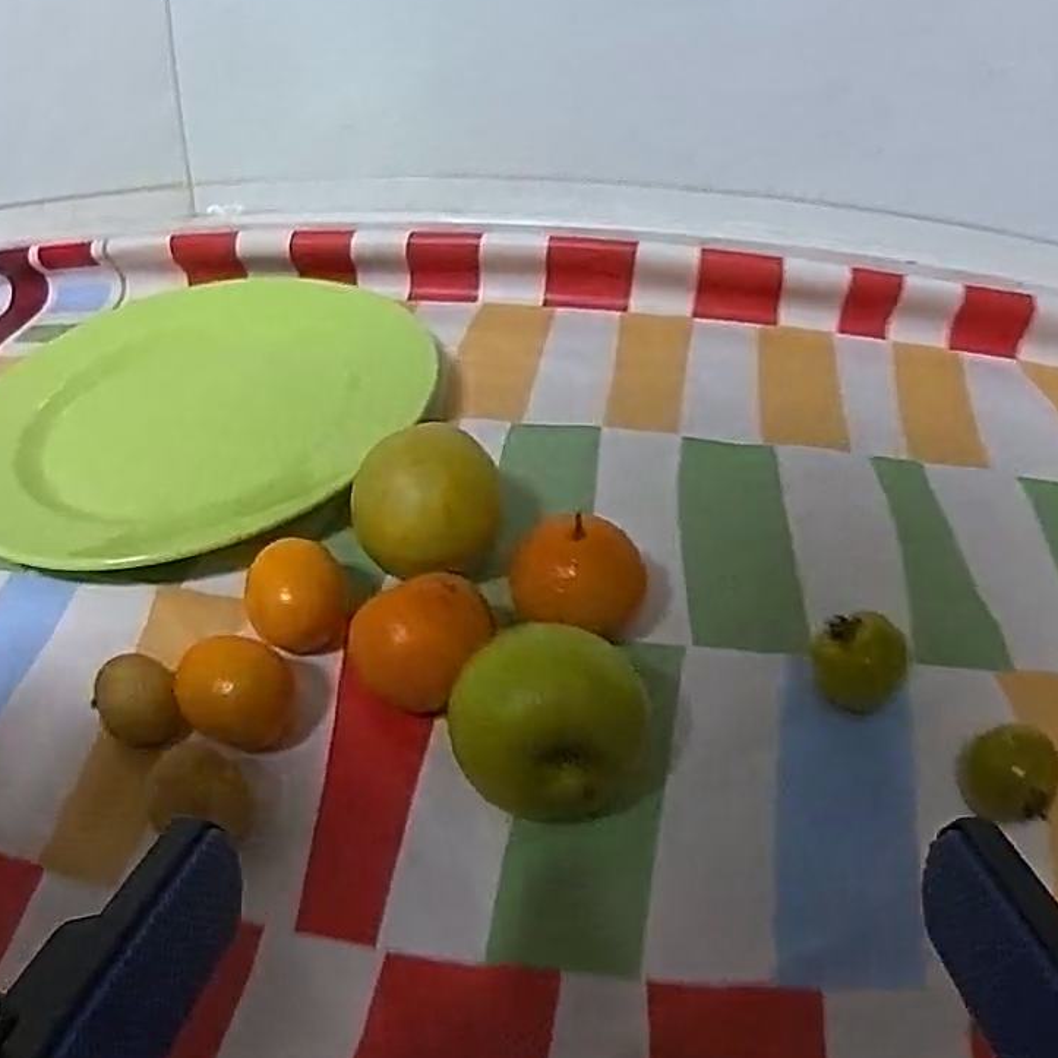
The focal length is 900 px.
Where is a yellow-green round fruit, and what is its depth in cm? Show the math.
Pixel: (423, 499)
Edge pixels: (348, 502), (503, 499)
Size in the image = √((503 - 348)² + (502 - 499)²) = 155 px
Real size ≈ 4.9 cm
Distance = focal length · real size / size in the image = 900 · 4.9 / 155 = 28.5 cm
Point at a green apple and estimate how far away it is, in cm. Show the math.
Pixel: (552, 720)
Edge pixels: (447, 723), (651, 723)
Size in the image = 651 - 447 = 204 px
Real size ≈ 4.9 cm
Distance = focal length · real size / size in the image = 900 · 4.9 / 204 = 21.6 cm
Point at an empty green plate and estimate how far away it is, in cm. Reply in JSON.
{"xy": [189, 423], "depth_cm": 35.7}
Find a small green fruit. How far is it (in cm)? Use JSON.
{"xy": [1007, 773], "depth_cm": 21.7}
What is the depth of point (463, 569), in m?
0.28
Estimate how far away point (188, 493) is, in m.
0.32
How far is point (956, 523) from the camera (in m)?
0.33
